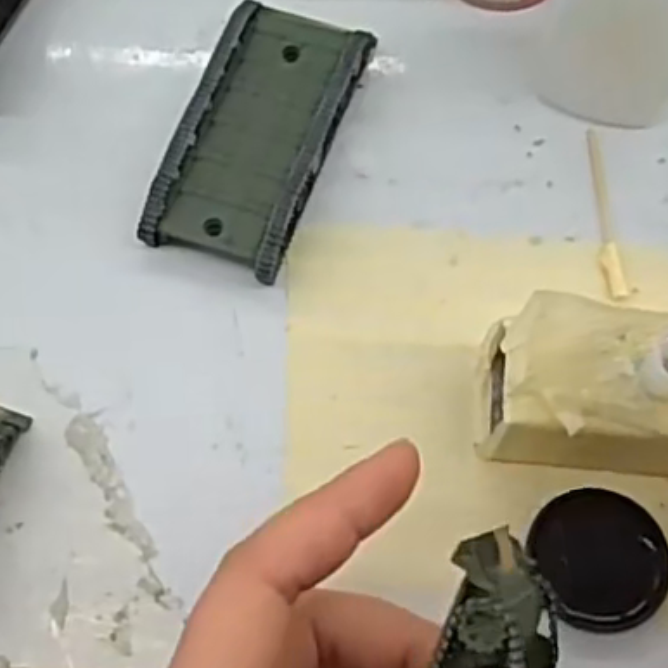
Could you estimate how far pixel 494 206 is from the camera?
30.9 cm

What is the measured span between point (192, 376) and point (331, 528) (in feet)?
0.314

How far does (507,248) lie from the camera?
30.3 centimetres

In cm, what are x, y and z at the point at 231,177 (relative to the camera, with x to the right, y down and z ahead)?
(-3.1, -4.7, 29.6)

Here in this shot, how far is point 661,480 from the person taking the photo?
0.902 feet

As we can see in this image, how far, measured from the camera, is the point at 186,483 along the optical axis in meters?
0.270

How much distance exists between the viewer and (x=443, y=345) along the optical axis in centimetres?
28.9

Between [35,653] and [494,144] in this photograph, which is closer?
[35,653]

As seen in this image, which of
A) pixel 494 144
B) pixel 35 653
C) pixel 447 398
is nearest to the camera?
pixel 35 653

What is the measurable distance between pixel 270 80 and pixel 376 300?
0.078m

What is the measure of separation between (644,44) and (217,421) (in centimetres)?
16.2

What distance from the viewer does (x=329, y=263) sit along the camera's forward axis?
0.299m

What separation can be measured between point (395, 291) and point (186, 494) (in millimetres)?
86

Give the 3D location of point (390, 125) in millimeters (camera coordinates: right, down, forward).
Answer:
(18, -67, 320)

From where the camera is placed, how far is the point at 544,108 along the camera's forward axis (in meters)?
0.323

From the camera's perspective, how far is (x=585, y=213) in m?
0.309

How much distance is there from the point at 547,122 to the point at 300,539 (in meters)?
0.181

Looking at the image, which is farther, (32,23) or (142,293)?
(32,23)

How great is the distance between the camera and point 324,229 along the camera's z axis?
11.91 inches

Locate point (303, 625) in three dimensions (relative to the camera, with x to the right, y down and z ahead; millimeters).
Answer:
(-7, 64, 215)

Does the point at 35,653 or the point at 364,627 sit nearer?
the point at 364,627

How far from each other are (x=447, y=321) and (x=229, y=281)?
0.066 meters

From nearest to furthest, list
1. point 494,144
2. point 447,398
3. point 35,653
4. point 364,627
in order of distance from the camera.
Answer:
1. point 364,627
2. point 35,653
3. point 447,398
4. point 494,144
